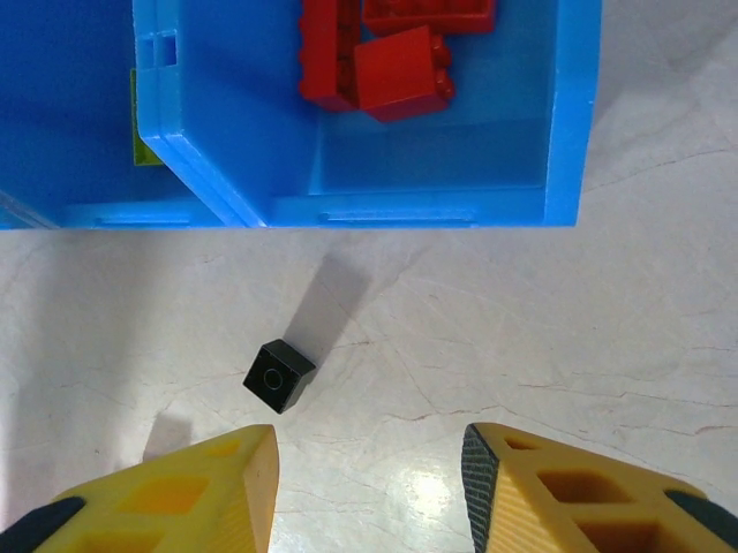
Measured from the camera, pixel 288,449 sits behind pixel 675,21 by 9.9 centimeters.
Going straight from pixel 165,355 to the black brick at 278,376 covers 11.4 centimeters.
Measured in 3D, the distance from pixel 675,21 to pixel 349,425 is 26.8 centimeters.
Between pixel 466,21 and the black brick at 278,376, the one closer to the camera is pixel 466,21.
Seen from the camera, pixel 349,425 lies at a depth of 28.3 centimeters.
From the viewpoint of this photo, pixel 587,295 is 22.6 centimeters away.
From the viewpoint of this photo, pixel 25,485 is 41.3 centimeters away.
